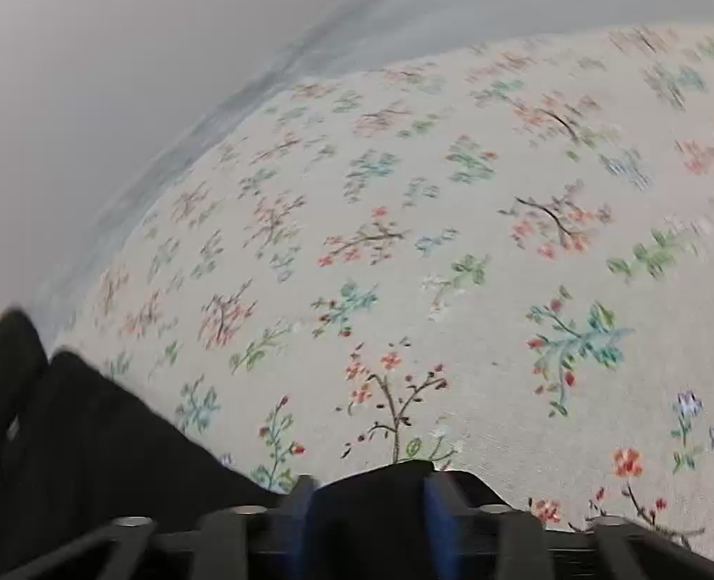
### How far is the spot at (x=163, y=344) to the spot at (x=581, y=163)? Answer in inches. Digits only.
10.5

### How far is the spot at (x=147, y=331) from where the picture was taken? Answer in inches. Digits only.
13.6

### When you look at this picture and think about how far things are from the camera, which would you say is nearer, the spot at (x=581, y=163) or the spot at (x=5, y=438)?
spot at (x=581, y=163)

